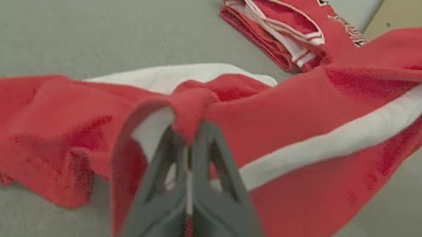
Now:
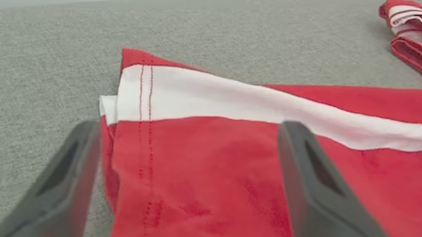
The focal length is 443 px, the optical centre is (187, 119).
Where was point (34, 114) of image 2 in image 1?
out of view
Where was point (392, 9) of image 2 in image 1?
out of view
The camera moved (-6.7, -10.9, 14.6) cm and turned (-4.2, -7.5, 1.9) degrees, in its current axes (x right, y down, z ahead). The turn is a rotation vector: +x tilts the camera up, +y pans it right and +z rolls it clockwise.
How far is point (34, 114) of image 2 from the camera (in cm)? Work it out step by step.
In image 1: out of view, so can't triangulate
Estimated depth ~ 22.2 cm
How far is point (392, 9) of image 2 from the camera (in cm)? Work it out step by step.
In image 1: out of view, so can't triangulate
Estimated depth ~ 37.5 cm
